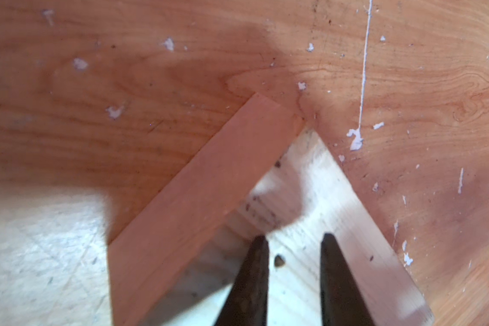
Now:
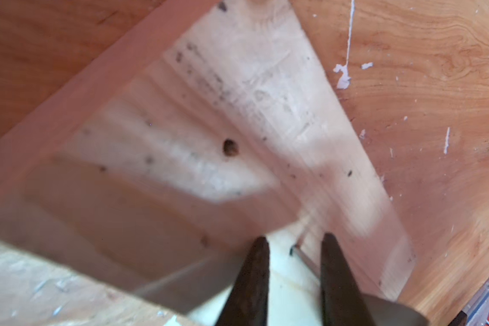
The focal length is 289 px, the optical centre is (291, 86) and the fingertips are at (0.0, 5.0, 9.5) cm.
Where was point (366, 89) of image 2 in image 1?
[378, 147]
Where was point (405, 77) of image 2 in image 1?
[416, 130]
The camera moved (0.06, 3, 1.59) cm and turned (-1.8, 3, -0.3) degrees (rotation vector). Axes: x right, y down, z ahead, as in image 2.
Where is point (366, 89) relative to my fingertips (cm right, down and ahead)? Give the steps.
In image 1: (378, 147)
Lens distortion: small, but non-square pixels can throw off triangulation
Depth ≈ 18.0 cm
Right of the camera = (x − centre x) × depth / focal length = (366 − 291) × 18.0 / 289 = 4.7 cm
Down from the camera = (y − centre y) × depth / focal length = (89 − 86) × 18.0 / 289 = 0.2 cm
Offset = (right, down, depth) − fingertips = (4.7, 0.2, 18.0) − (0.0, 5.0, 9.5) = (4.7, -4.8, 8.5) cm
Between the fingers? no
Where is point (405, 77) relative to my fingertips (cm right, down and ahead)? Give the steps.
In image 1: (416, 130)
Lens distortion: small, but non-square pixels can throw off triangulation
Depth ≈ 20.7 cm
Right of the camera = (x − centre x) × depth / focal length = (405 − 291) × 20.7 / 289 = 8.2 cm
Down from the camera = (y − centre y) × depth / focal length = (77 − 86) × 20.7 / 289 = -0.6 cm
Offset = (right, down, depth) − fingertips = (8.2, -0.6, 20.7) − (0.0, 5.0, 9.5) = (8.2, -5.6, 11.2) cm
Between the fingers? no
